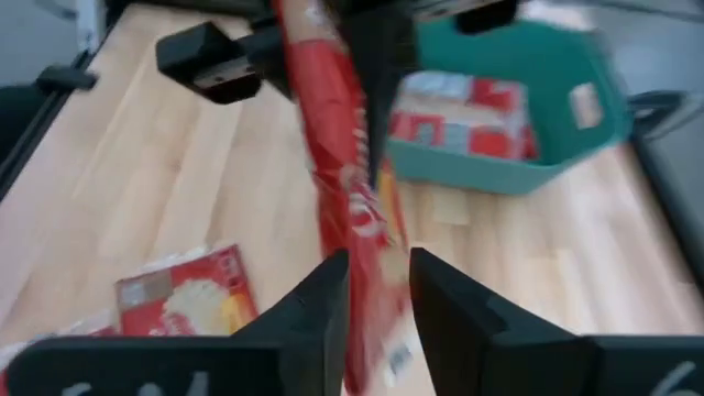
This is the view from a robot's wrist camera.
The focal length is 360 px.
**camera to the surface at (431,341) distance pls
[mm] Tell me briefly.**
From the viewpoint of this photo, the surface at (431,341) is 85 mm away.

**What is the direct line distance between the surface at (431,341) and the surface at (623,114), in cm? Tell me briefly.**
The straight-line distance between the surface at (431,341) and the surface at (623,114) is 37.0 cm.

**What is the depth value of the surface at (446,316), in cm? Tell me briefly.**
In camera coordinates, the surface at (446,316) has a depth of 7.6 cm.

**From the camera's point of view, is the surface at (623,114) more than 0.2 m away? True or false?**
True.

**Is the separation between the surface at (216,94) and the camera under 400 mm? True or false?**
True.

